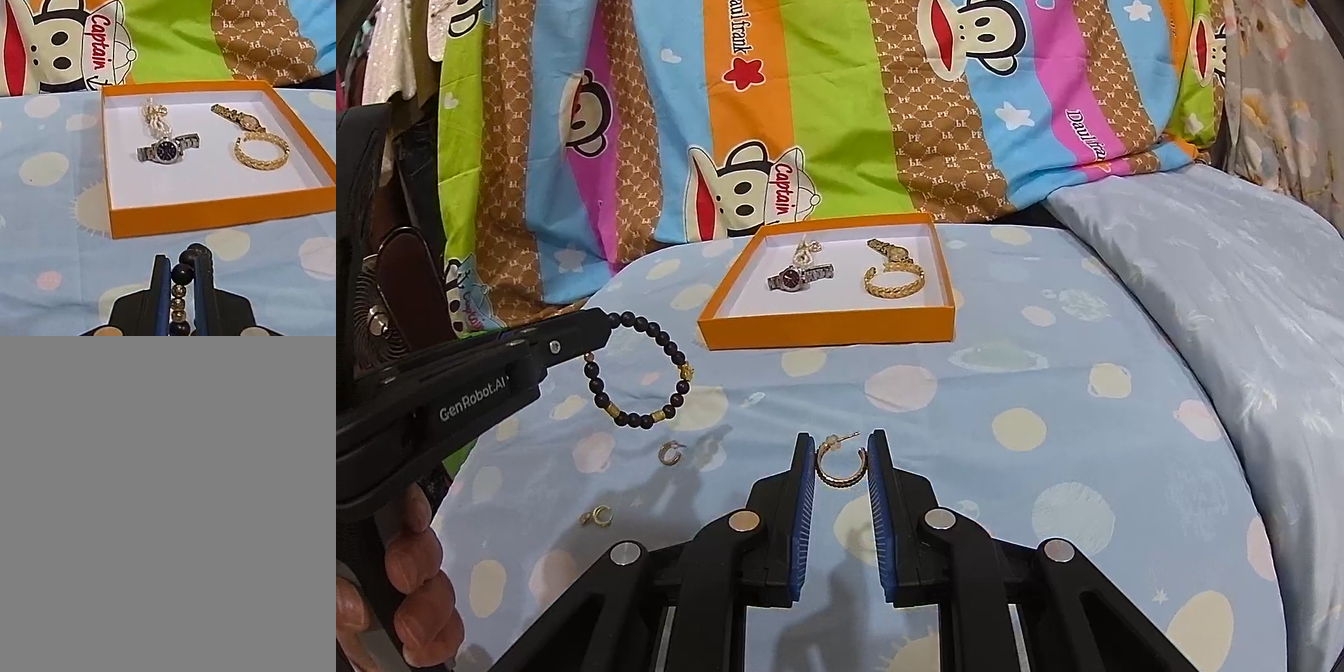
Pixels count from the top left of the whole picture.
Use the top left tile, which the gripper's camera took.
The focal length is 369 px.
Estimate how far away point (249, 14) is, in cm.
54.1
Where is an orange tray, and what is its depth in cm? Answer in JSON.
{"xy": [229, 209], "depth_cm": 28.3}
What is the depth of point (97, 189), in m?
0.32
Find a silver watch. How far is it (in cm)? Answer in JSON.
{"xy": [170, 147], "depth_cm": 35.3}
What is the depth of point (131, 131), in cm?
39.6
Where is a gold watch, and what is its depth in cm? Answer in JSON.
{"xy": [237, 115], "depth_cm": 41.9}
